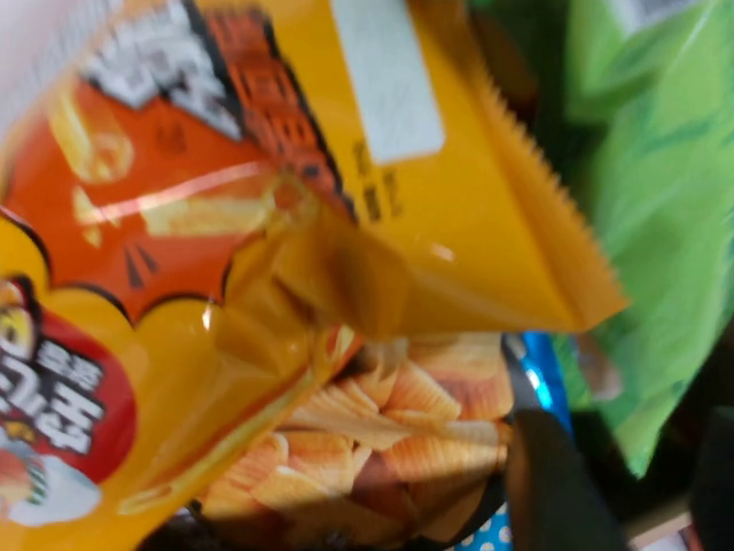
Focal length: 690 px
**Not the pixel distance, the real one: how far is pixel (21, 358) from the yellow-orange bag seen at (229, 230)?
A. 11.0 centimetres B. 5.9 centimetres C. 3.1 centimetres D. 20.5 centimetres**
B

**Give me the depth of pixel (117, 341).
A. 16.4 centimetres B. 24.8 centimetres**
A

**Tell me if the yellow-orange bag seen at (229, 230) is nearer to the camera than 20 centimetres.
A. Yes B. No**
A

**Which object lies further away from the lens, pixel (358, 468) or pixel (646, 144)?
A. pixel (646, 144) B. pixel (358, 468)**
B

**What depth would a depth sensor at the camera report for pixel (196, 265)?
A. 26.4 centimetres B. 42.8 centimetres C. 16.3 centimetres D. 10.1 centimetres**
C

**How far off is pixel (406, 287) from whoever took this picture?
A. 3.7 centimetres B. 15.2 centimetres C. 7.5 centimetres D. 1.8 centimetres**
B

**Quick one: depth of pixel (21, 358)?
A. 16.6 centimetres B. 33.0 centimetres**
A

